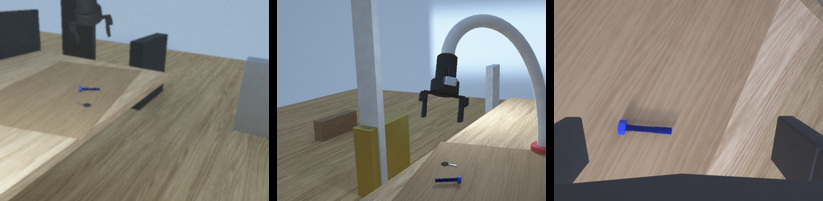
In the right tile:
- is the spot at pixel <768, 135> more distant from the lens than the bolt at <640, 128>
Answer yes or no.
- Yes.
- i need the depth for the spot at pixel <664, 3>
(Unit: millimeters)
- About 316mm.
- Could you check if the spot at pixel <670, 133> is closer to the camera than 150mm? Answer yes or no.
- No.
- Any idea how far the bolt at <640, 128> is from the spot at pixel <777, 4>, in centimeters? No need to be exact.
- About 37cm.
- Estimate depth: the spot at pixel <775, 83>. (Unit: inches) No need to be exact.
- About 14in.
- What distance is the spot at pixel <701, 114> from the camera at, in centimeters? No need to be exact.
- About 31cm.
